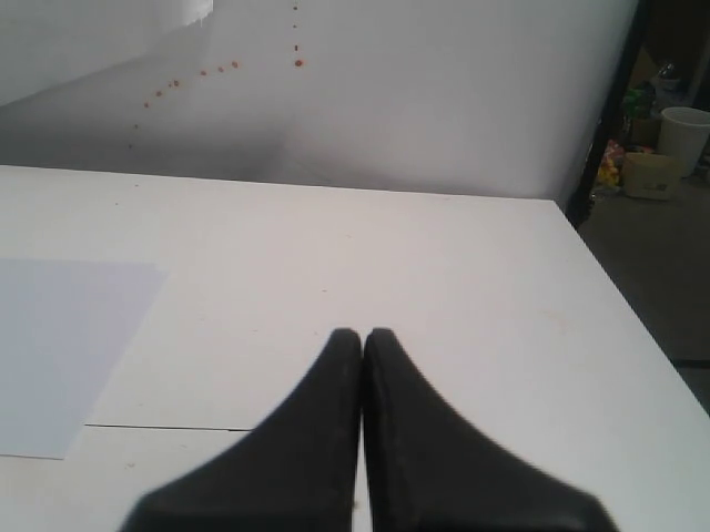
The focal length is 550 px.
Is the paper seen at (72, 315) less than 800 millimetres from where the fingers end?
yep

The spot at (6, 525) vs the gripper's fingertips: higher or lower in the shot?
lower

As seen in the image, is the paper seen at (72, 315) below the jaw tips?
nope

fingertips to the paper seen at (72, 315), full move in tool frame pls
left 232 millimetres, down 142 millimetres, forward 310 millimetres

